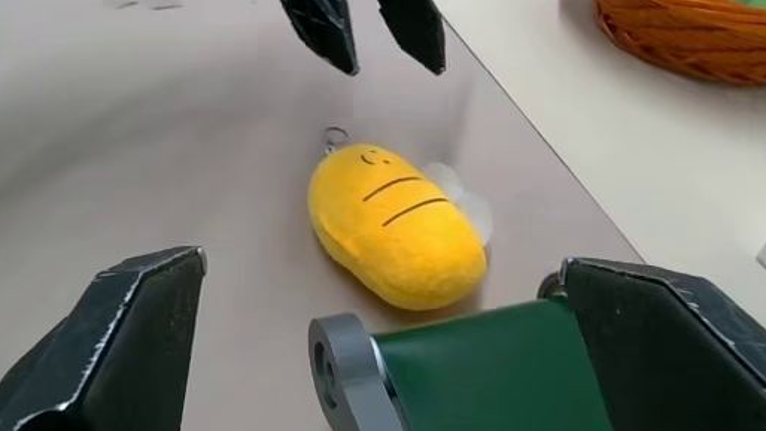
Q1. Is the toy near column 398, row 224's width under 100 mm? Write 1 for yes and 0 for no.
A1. 1

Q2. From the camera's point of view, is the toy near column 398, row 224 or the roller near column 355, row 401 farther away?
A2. the toy

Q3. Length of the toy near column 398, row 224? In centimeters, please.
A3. 9.9 cm

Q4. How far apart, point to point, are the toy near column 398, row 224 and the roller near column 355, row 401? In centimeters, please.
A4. 10.5 cm

